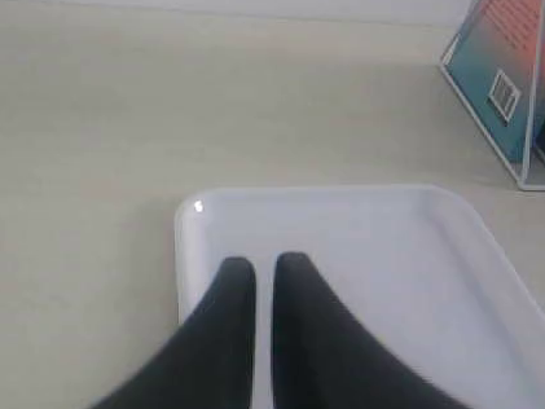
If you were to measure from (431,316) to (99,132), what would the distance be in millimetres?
264

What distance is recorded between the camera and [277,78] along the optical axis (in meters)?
0.555

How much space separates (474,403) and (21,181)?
29.6 cm

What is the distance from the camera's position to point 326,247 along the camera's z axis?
1.282 ft

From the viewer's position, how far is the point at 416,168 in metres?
0.466

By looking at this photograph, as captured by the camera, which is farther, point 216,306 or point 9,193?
point 9,193

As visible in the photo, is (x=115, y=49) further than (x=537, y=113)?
Yes

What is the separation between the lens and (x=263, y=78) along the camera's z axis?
552 mm

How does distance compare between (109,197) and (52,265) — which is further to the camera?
(109,197)

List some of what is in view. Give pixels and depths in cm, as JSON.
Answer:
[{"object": "tray", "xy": [396, 265], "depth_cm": 38.5}]

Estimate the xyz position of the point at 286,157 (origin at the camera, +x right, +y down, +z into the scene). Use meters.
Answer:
(0.010, -0.034, 0.461)

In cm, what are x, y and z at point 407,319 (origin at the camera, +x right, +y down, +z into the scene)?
(7.3, 6.2, 35.3)

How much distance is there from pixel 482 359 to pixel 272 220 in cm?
14.4

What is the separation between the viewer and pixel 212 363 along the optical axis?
0.260 feet

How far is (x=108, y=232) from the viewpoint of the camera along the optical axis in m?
0.382

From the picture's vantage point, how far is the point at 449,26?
686mm

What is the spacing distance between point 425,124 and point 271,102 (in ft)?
0.415

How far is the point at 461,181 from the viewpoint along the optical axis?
0.460 metres
